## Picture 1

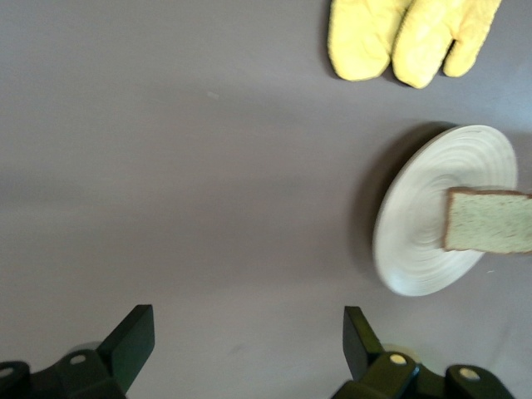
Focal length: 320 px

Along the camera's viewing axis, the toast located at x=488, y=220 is 49.9 centimetres out.
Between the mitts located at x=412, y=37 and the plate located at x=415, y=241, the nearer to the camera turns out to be the mitts.
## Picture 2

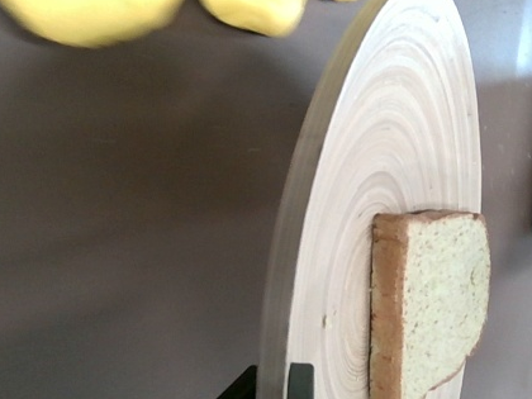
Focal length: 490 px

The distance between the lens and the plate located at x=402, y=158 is 25.0 centimetres.
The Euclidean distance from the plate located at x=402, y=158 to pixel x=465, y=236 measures 7.4 centimetres.
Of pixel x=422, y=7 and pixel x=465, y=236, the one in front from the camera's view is pixel x=422, y=7.
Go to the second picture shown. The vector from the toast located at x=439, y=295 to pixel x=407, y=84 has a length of 11.9 centimetres.
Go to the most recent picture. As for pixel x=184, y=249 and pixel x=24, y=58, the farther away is pixel x=184, y=249.
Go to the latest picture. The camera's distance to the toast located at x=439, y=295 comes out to 26.9 centimetres.
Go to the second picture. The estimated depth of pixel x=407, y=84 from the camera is 23.4 centimetres.
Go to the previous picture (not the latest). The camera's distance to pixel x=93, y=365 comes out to 10.1 centimetres.
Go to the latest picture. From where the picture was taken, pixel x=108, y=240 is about 25.5 centimetres away.
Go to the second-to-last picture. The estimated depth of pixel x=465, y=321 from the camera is 75.6 centimetres.
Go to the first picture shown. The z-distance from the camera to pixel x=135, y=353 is 13.0 centimetres.
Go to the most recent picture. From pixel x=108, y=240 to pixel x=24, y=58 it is 9.1 centimetres.
